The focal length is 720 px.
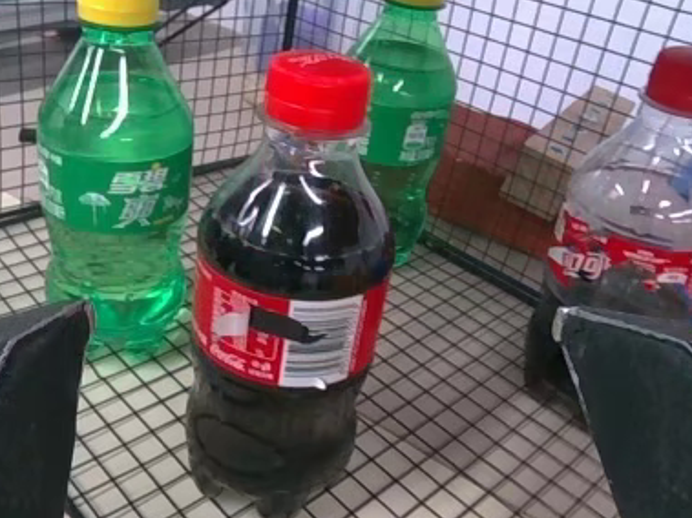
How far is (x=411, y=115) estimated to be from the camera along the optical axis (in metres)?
0.359

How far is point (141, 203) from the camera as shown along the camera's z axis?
0.277 meters

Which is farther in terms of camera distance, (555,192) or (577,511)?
(555,192)

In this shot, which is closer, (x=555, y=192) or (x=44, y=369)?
(x=44, y=369)

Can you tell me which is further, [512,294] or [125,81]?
[512,294]

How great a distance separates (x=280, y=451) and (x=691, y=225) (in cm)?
16.9

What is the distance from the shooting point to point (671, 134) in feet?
0.907

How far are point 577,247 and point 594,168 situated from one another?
0.031 meters

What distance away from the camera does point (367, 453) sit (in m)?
0.303

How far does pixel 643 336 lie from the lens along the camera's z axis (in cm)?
8.9

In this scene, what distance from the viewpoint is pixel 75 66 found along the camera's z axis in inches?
10.35

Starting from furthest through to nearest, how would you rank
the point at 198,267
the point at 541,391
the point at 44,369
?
the point at 541,391 → the point at 198,267 → the point at 44,369

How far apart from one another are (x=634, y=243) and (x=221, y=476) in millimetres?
173

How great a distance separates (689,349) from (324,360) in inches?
5.97

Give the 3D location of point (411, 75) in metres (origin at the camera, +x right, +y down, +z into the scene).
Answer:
(0.032, -0.090, 0.357)

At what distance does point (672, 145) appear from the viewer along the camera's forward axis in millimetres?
276

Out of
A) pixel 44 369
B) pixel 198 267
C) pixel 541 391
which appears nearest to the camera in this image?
pixel 44 369

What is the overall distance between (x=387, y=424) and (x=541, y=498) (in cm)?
6.8

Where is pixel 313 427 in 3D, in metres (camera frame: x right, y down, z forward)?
(-0.011, 0.056, 0.241)

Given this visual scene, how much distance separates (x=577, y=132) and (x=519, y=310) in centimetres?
13.1

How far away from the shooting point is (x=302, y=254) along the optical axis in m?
0.212

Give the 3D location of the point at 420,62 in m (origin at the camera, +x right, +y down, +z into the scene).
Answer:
(0.037, -0.097, 0.359)

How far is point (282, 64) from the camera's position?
0.204m
